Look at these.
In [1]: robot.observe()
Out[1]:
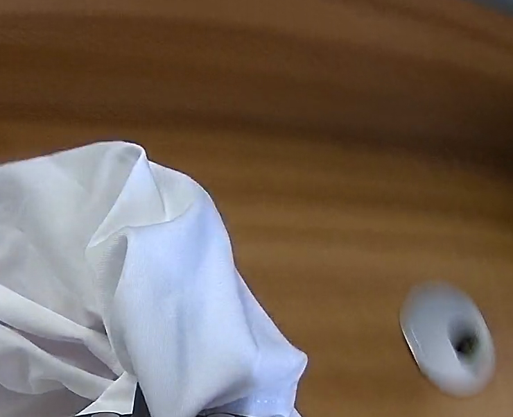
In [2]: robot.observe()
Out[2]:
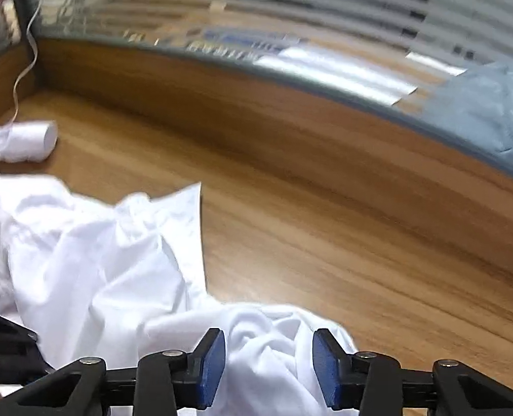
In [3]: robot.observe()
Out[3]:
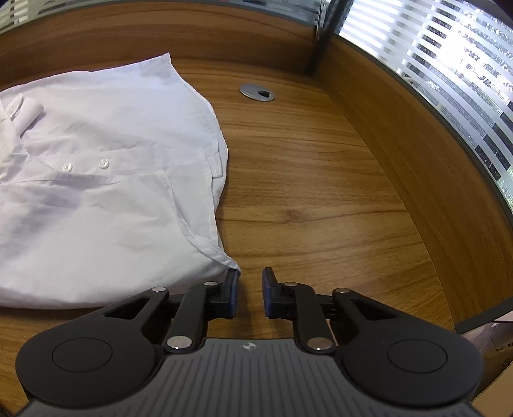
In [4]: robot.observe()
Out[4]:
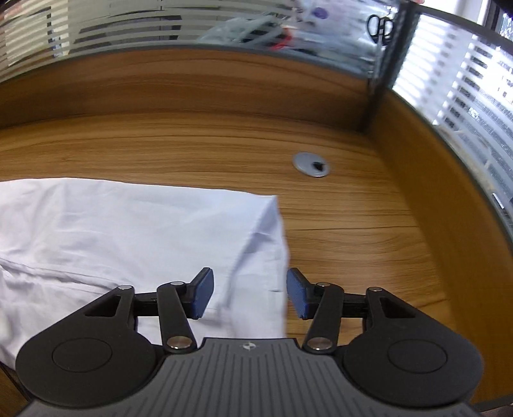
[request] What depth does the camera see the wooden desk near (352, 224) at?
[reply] about 296 mm
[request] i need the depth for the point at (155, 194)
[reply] about 264 mm
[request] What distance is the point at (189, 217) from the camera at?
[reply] about 256 mm
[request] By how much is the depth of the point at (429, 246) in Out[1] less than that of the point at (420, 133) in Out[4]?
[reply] 48 mm
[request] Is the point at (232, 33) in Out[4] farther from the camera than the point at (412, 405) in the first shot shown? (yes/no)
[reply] yes
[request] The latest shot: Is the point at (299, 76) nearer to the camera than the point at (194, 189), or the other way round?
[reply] the point at (194, 189)
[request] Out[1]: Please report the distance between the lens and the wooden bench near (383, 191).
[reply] about 289 mm
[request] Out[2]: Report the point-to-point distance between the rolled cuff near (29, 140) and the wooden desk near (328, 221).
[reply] about 446 mm
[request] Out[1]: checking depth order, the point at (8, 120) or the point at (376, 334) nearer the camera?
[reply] the point at (376, 334)
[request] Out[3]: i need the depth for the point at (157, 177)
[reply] about 169 mm
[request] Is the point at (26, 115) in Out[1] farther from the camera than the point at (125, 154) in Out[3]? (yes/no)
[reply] yes
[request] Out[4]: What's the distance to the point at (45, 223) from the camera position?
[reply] about 201 mm
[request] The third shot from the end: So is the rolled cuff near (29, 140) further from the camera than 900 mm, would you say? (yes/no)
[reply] no
